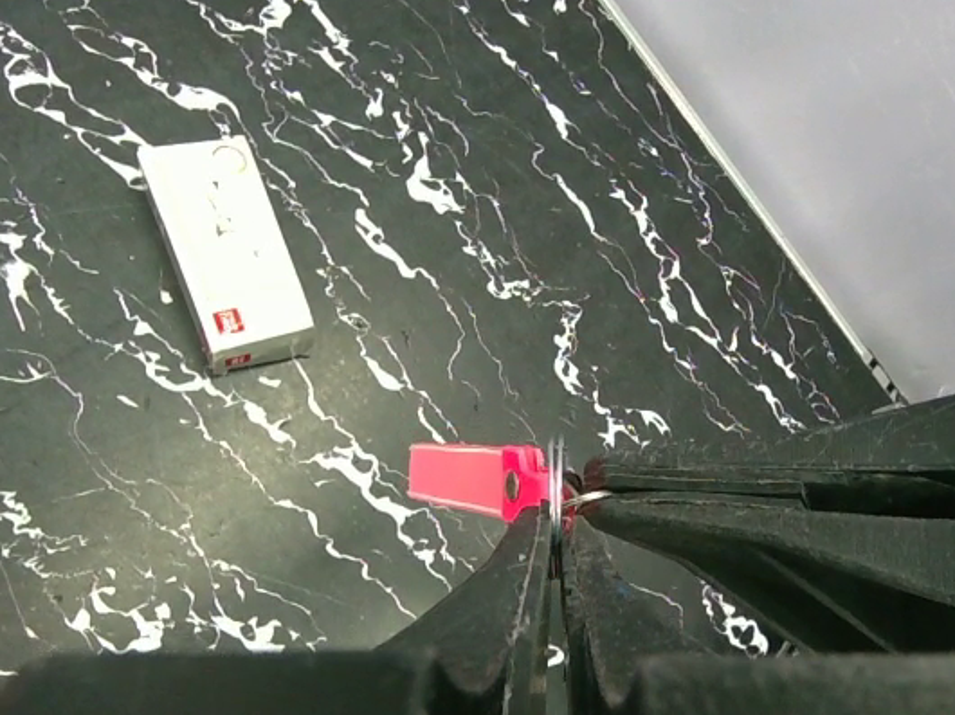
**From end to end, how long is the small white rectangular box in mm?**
117

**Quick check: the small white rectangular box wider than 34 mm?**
yep

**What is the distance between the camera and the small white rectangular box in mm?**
358

